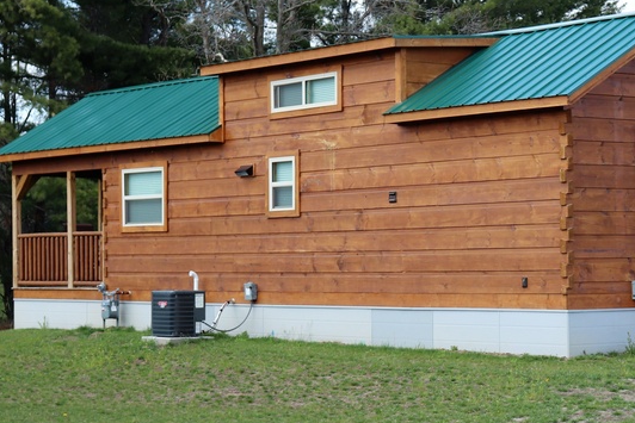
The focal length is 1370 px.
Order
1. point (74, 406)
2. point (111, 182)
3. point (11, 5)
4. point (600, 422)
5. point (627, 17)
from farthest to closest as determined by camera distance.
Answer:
point (11, 5), point (111, 182), point (627, 17), point (74, 406), point (600, 422)

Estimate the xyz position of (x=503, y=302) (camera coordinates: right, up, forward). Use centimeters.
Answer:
(224, -110, 1654)

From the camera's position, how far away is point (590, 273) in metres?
16.0

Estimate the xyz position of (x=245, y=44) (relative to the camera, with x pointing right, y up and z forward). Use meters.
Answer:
(-1.72, 3.99, 32.94)

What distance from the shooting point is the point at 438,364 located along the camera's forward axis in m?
15.6

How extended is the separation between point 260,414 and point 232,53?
821 inches

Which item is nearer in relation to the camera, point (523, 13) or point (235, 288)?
point (235, 288)

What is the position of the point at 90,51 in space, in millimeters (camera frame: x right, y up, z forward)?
(-5144, 3628, 31535)

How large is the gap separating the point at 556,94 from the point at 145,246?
8415 millimetres

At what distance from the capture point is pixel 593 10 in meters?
37.7

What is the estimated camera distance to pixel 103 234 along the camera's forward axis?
73.4 ft

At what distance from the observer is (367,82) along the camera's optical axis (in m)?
18.3

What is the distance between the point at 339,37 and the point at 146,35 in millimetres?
4938

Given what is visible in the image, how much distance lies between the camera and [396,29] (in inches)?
1267

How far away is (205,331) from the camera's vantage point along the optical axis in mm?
20250

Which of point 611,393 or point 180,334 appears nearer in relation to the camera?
point 611,393

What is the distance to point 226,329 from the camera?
2028 cm

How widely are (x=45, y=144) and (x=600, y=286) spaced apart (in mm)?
11169

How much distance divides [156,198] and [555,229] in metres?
7.76

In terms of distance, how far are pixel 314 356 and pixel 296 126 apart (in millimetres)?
3902

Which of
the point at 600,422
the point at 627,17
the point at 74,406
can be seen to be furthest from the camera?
the point at 627,17

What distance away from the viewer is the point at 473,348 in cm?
1690
